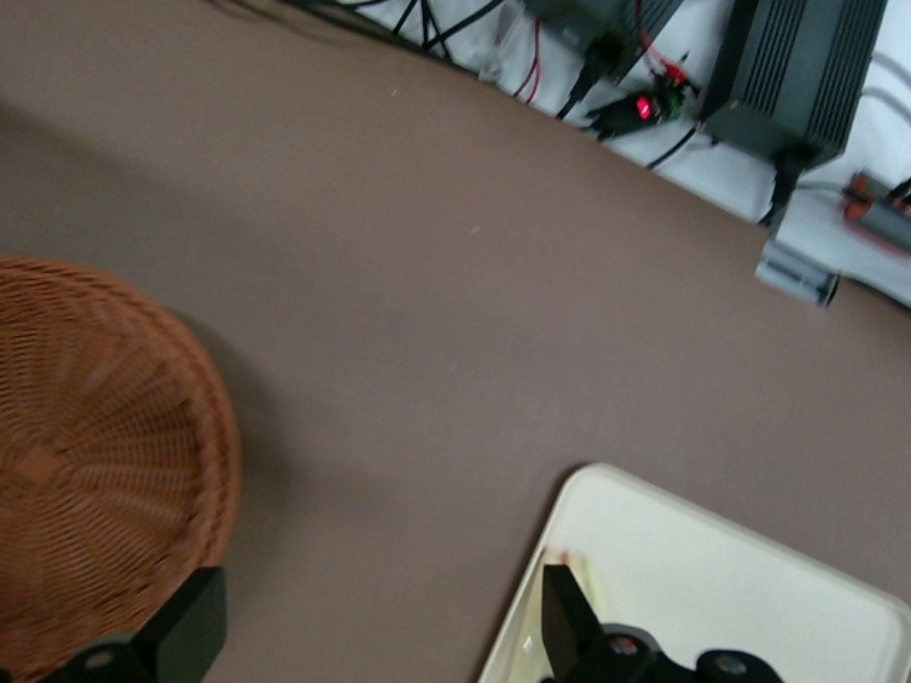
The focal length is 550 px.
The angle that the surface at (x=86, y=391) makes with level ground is 4°.
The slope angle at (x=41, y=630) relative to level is 31°.
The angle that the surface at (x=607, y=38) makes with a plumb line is 4°.
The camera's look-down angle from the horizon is 79°.
